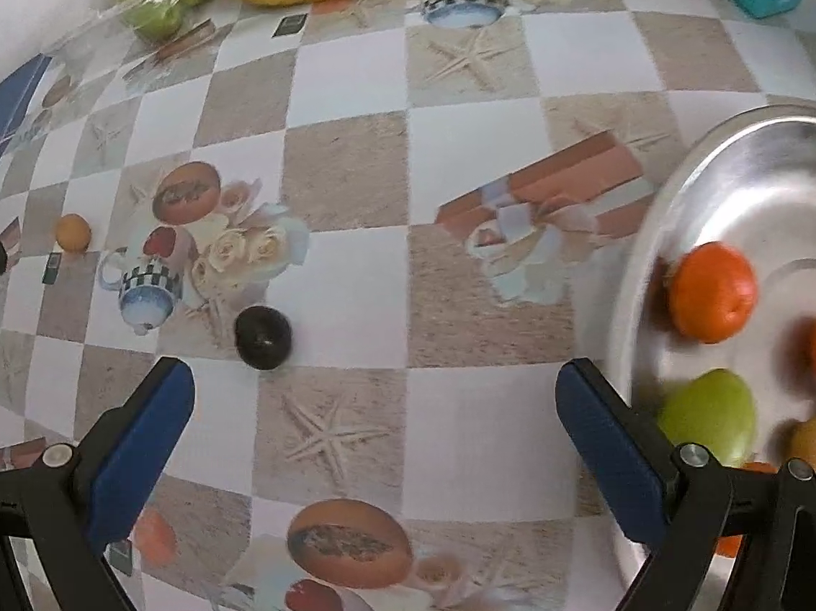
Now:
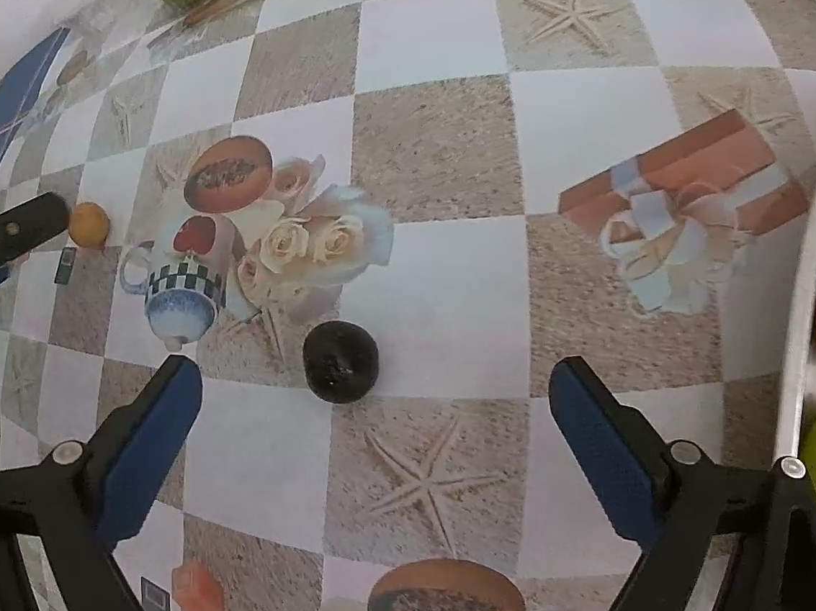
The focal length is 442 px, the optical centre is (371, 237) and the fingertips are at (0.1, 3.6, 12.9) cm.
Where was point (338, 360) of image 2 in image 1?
[258, 332]
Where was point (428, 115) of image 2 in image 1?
[340, 145]
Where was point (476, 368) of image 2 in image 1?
[366, 343]
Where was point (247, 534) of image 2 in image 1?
[193, 482]
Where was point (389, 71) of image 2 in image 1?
[313, 108]
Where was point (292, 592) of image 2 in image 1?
[228, 531]
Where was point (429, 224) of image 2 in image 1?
[335, 233]
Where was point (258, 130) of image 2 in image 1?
[211, 157]
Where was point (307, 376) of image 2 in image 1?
[239, 350]
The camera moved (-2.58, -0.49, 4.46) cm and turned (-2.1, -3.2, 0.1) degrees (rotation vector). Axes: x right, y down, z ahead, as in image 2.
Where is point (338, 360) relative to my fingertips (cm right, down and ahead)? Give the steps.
Same point in image 1: (258, 332)
Lens distortion: too large to triangulate
Estimated depth ~ 12.9 cm
Right of the camera = (x - centre x) * depth / focal length = (338 - 371) * 12.9 / 442 = -1.0 cm
Down from the camera = (y - centre y) * depth / focal length = (360 - 237) * 12.9 / 442 = 3.6 cm
Offset = (right, down, depth) - fingertips = (-1.0, 3.6, 12.9) - (0.1, 3.6, 12.9) = (-1.1, 0.0, 0.0) cm
Would the fingertips close on that exact spot? yes
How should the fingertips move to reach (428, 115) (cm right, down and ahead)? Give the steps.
Same point in image 1: (340, 145)
Lens distortion: small
Corrected for the turn = (340, 145) rotated by (2.1, 3.2, -0.1) degrees = (364, 128)
Shift in x = 364 - 428 = -64 px
Pixels from centre = 364 - 371 = -7 px
Depth = (focal length * move right - pixels from centre * move ahead) / shift = (442 * (-2.58) - (-7) * 4.46) / (-64) = (-1140.36 - (-31.22)) / (-64) = -1109.14 / (-64) = 17.3 cm
Right of the camera = (x - centre x) * depth / focal length = (428 - 371) * 17.3 / 442 = 2.2 cm
Down from the camera = (y - centre y) * depth / focal length = (115 - 237) * 17.3 / 442 = -4.8 cm
Offset = (right, down, depth) - fingertips = (2.2, -4.8, 17.3) - (0.1, 3.6, 12.9) = (2.1, -8.4, 4.4) cm
Would the fingertips close on that exact spot? no
